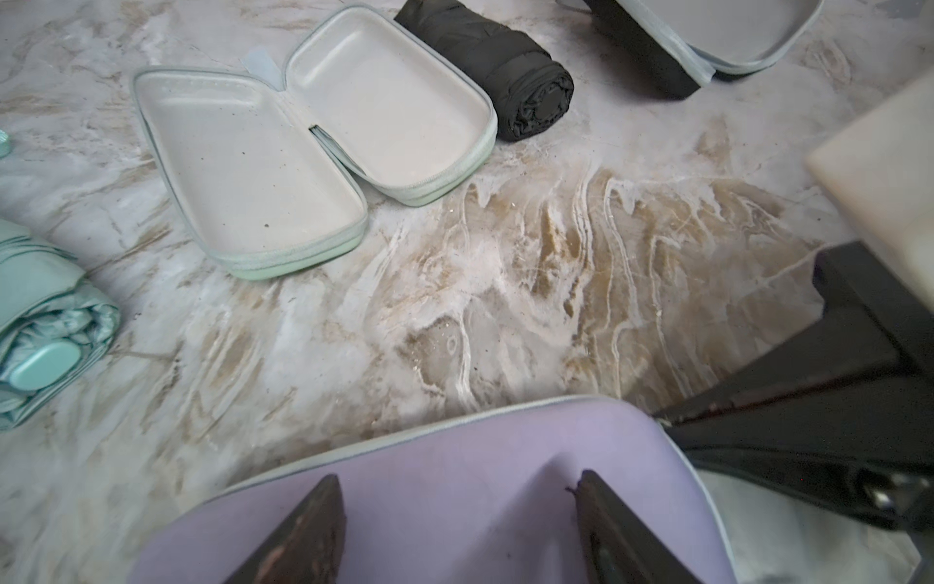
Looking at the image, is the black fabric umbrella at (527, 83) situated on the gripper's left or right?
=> right
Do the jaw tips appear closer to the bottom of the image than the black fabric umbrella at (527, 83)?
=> yes
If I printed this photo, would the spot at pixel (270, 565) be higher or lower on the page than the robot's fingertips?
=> lower
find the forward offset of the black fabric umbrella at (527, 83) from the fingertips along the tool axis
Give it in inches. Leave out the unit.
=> 7.1
